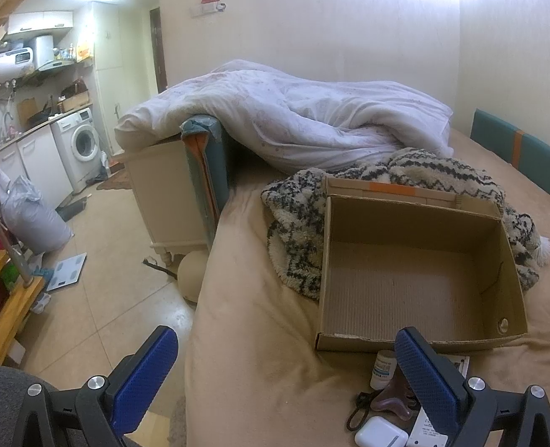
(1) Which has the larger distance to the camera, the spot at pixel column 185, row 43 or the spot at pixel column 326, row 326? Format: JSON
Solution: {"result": "spot at pixel column 185, row 43"}
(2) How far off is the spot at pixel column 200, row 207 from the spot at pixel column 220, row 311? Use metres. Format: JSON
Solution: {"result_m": 0.358}
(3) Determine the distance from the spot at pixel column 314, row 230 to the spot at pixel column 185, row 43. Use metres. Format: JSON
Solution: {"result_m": 1.717}
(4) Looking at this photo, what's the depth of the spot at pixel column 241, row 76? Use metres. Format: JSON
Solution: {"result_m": 0.872}
